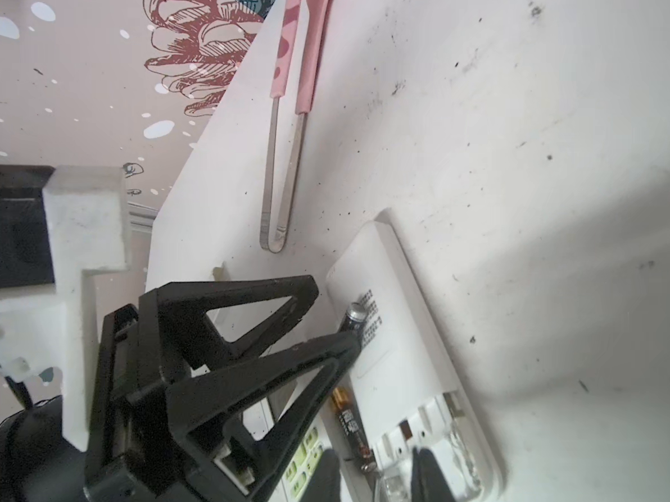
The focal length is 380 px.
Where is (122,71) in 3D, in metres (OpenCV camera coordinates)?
(-0.294, -0.237, 0.569)

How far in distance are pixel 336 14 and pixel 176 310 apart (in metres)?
0.239

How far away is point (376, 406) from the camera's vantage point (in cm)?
16.7

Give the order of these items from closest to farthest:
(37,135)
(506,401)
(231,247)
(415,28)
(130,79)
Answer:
(506,401), (415,28), (231,247), (130,79), (37,135)

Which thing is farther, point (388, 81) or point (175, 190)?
point (175, 190)

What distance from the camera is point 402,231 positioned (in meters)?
0.196

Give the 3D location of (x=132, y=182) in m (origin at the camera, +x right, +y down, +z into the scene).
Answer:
(-0.391, -0.125, 0.795)

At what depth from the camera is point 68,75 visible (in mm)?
578

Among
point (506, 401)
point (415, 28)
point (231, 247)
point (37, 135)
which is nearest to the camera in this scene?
point (506, 401)

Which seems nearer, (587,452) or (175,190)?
(587,452)

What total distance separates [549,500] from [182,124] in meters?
0.686

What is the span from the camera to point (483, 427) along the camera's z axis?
14.1 centimetres

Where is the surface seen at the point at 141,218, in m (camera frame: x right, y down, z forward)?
(-0.411, -0.066, 0.872)

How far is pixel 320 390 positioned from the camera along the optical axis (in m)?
0.177

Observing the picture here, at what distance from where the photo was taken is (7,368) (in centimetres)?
14.9

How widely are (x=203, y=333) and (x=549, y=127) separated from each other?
0.617 feet

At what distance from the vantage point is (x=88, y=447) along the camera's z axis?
0.143 meters

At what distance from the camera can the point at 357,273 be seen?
0.637 ft

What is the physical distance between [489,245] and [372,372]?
0.075 metres

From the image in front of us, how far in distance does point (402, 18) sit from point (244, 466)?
9.39 inches

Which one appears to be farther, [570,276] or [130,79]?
[130,79]

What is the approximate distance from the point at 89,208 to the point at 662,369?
0.586ft

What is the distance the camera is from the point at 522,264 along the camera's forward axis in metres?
0.137
